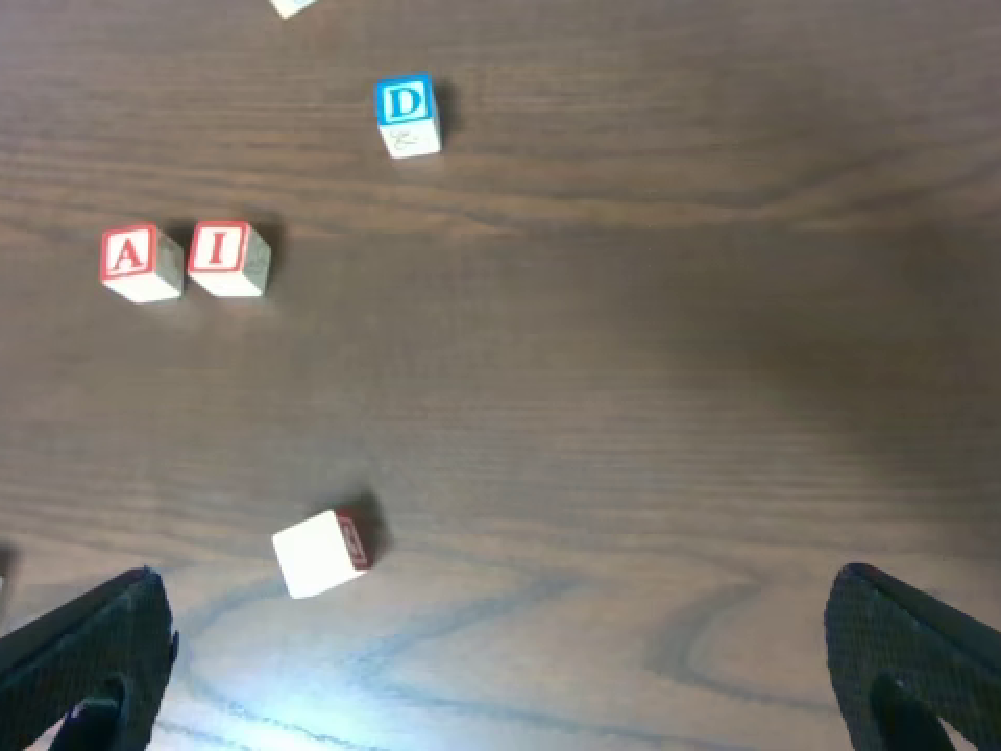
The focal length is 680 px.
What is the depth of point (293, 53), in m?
0.420
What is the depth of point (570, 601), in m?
0.315
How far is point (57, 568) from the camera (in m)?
0.346
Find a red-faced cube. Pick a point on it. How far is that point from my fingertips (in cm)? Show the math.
Where the fingertips would meet: at (486, 620), depth ~ 9.5 cm
Red-faced cube: at (140, 253), depth ~ 35.7 cm
Forward = object depth - fingertip depth = 35.7 - 9.5 = 26.2 cm
Right of the fingertips ~ -18.4 cm
Down from the fingertips ~ -9.8 cm
Distance = sqrt(forward**2 + right**2 + down**2) = sqrt(26.2**2 + (-18.4)**2 + (-9.8)**2) = 33.5 cm
